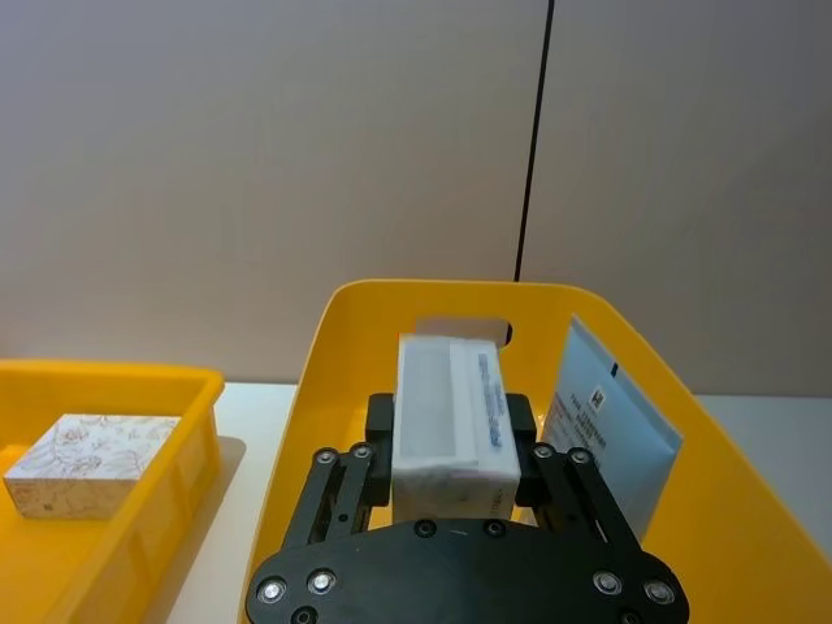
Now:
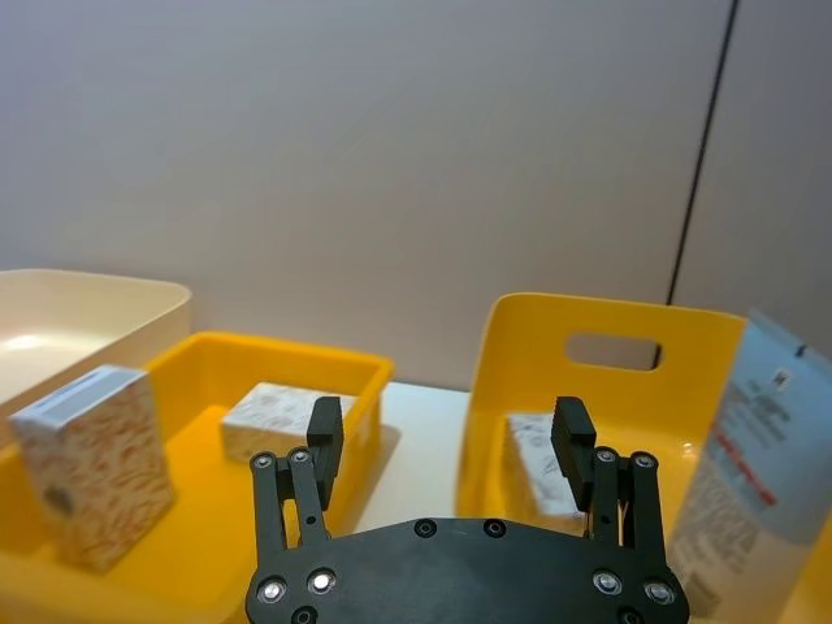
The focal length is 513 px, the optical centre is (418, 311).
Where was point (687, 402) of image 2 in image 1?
[539, 375]
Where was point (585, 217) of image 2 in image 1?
[425, 193]
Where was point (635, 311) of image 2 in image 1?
[482, 290]
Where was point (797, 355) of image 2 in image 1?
[612, 374]
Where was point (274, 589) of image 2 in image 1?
on the gripper
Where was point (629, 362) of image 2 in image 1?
[484, 338]
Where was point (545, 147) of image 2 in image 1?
[374, 117]
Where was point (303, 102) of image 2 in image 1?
[73, 63]
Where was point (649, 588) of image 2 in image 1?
on the gripper
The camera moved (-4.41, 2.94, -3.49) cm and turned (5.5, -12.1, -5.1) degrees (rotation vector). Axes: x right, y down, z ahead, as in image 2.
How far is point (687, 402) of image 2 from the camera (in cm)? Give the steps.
Match in image 1: (539, 375)
Lens distortion: small
Without the rotation = (539, 375) rotated by (-5.5, 12.1, 5.1) degrees = (655, 450)
Disparity in y = 450 - 402 = 48 px
Pixels from centre = 450 - 311 = 139 px
Depth = (focal length * move down - pixels from centre * move ahead) / disparity = (513 * 2.94 - 139 * (-3.49)) / 48 = (1508.22 - (-485.11)) / 48 = 1993.33 / 48 = 41.5 cm
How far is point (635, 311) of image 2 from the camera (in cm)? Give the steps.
Match in image 1: (482, 290)
Lens distortion: small
Without the rotation = (482, 290) rotated by (-5.5, 12.1, 5.1) degrees = (596, 351)
Disparity in y = 351 - 311 = 40 px
Pixels from centre = 351 - 311 = 40 px
Depth = (focal length * move down - pixels from centre * move ahead) / disparity = (513 * 2.94 - 40 * (-3.49)) / 40 = (1508.22 - (-139.6)) / 40 = 1647.82 / 40 = 41.2 cm
